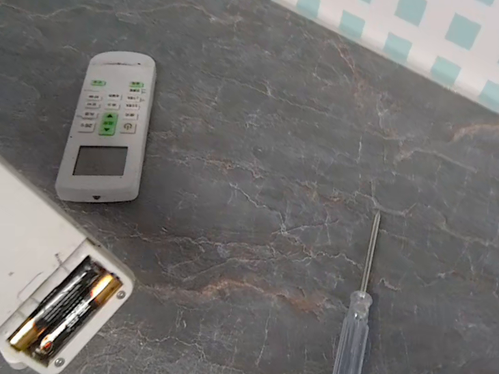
Question: I'm curious how wide the white TCL remote control is.
Answer: 5.6 cm

Question: If you measured straight from the white TCL remote control at (x=100, y=169) to the screwdriver at (x=351, y=349) with a ruler, what would you get?
Answer: 21.4 cm

